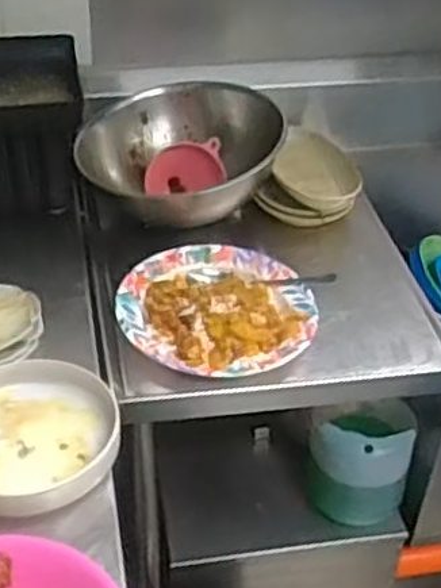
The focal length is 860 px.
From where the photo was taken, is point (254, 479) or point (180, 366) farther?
point (254, 479)

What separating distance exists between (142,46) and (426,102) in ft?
1.672

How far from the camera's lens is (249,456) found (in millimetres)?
1393

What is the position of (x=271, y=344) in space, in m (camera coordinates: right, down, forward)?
(0.060, 0.060, 1.016)

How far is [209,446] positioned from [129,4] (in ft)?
2.553

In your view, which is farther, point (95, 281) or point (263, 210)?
point (263, 210)

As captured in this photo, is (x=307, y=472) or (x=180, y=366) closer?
(x=180, y=366)

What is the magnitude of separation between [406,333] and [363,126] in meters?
0.582

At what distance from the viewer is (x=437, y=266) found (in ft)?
4.691

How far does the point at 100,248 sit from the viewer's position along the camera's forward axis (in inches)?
49.66

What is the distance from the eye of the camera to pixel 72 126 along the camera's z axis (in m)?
1.181

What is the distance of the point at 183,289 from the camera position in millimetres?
1083

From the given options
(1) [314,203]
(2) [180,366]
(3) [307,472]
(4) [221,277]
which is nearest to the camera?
(2) [180,366]

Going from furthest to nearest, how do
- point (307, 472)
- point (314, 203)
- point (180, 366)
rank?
point (307, 472) > point (314, 203) > point (180, 366)

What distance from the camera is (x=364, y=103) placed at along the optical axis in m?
1.531

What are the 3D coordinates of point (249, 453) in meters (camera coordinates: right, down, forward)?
(0.048, 0.261, 1.393)

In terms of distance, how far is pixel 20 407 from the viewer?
916 millimetres

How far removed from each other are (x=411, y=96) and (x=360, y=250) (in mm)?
406

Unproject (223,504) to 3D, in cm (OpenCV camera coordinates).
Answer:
(0.6, 35.3, 142.7)

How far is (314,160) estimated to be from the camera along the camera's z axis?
1.316 meters

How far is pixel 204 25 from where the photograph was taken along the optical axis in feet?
4.907

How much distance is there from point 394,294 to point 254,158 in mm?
272

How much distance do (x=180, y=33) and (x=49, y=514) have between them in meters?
0.960
